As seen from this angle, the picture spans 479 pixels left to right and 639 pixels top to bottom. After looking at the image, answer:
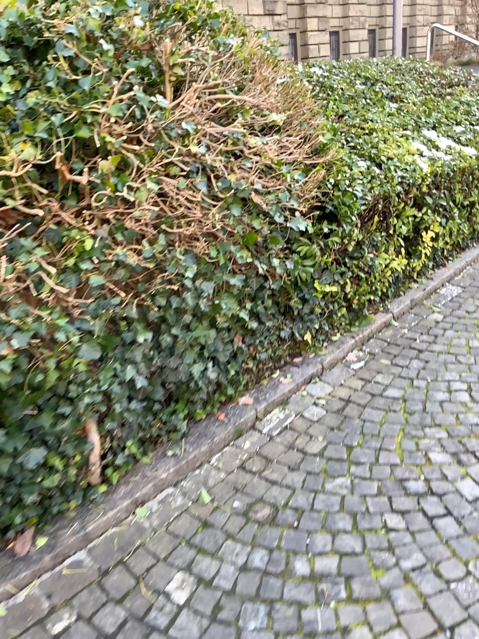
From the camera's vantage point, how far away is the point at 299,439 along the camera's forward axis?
246 centimetres

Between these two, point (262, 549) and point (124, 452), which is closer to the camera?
point (262, 549)

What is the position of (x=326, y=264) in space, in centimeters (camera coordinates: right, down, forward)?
(51, -28, 305)

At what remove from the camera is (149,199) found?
6.66 feet

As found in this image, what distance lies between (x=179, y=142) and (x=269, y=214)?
0.56m

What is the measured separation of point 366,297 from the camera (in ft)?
11.2

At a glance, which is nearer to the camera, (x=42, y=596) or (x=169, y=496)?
(x=42, y=596)

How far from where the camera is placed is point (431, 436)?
2381 mm

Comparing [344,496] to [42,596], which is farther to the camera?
[344,496]

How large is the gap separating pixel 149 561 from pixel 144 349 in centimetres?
79

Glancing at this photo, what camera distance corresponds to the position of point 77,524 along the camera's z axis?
2.01m

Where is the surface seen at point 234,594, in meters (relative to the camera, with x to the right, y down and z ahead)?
(-0.01, 0.94, 1.76)

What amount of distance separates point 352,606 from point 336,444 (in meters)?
0.82

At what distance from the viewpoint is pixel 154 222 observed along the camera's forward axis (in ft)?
6.75

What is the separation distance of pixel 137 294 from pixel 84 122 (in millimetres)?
686

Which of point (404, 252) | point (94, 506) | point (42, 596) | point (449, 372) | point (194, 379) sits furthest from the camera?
point (404, 252)

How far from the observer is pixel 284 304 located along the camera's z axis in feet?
9.22

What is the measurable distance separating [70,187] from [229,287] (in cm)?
85

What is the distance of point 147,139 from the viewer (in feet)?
7.00

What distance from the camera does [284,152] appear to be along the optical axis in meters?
2.70

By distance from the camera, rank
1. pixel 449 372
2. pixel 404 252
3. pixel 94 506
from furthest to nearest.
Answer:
pixel 404 252 → pixel 449 372 → pixel 94 506

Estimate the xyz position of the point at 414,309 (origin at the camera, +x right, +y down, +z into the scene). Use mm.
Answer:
(1193, -20, 3588)

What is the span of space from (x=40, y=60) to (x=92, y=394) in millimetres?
1397
